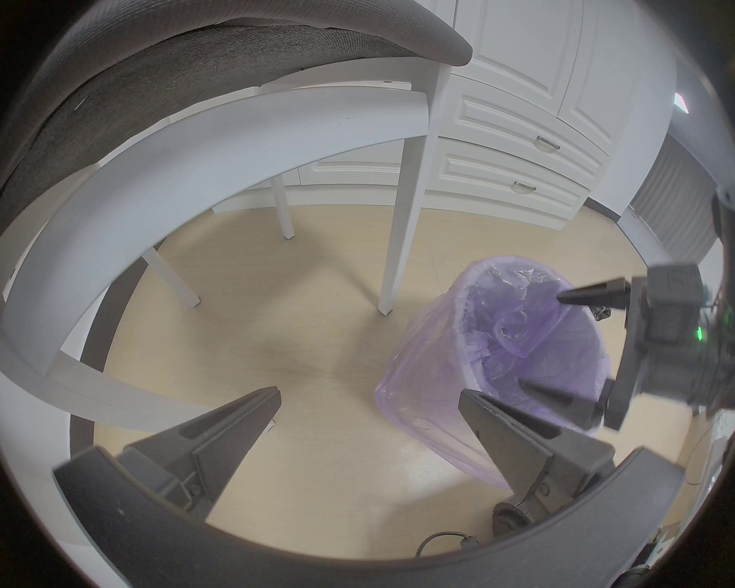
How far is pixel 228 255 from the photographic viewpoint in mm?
524

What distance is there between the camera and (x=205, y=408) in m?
0.30

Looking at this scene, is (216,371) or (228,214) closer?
(216,371)

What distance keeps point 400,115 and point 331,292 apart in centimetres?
39.1

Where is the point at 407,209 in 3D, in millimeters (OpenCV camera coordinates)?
(47, -101, 221)

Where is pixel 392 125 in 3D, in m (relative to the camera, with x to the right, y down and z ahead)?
(0.018, -0.120, 0.114)

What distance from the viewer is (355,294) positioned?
465mm

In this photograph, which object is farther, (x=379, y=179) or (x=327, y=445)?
(x=379, y=179)

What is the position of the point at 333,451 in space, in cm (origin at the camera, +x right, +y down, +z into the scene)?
(-5.8, 27.1, 28.5)

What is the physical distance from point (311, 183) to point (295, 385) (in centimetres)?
59.0

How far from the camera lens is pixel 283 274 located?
49.0cm

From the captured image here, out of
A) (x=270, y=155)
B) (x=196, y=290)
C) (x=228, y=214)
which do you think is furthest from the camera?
(x=228, y=214)

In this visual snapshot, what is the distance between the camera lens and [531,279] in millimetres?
212

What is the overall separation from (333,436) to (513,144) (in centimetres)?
90.2

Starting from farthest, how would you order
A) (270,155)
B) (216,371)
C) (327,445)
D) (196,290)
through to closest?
(196,290) → (216,371) → (327,445) → (270,155)

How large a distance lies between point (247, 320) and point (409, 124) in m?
0.47

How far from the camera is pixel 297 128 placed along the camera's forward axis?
71 mm

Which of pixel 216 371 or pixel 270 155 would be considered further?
pixel 216 371

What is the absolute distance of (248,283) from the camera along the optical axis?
1.544ft

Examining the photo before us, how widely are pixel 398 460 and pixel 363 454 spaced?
2.49 inches

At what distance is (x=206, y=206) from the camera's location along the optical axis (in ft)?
0.21

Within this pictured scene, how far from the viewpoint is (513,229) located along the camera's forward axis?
2.187 feet

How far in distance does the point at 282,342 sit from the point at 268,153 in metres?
0.38
